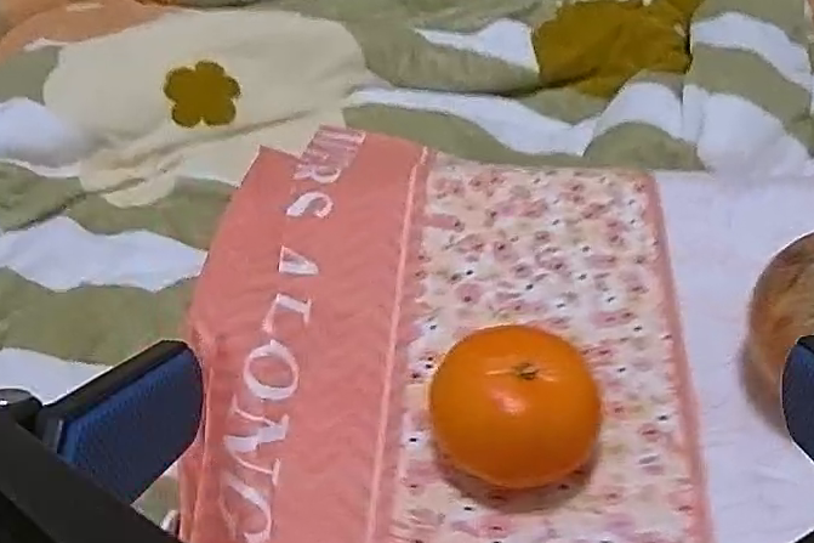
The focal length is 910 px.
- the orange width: 59 mm
